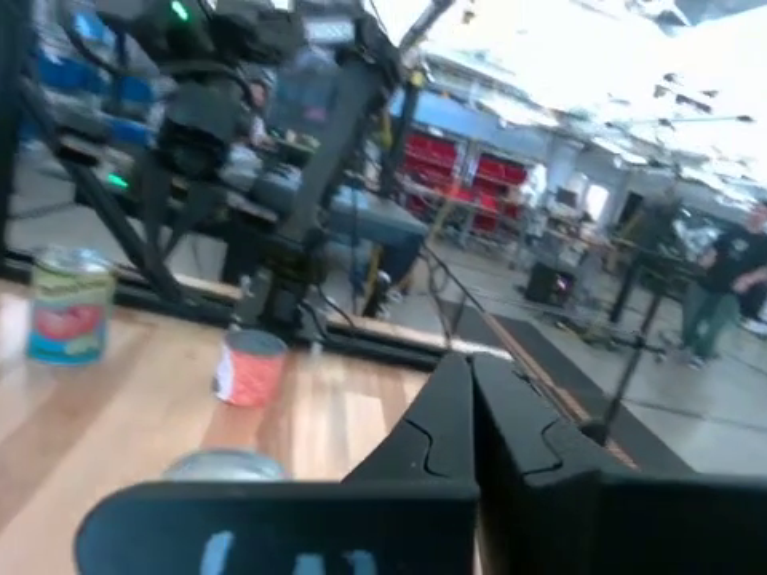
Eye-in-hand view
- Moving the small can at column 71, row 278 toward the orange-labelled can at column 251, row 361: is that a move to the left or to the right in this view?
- Right.
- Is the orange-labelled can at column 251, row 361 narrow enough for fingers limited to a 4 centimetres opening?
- Nope.
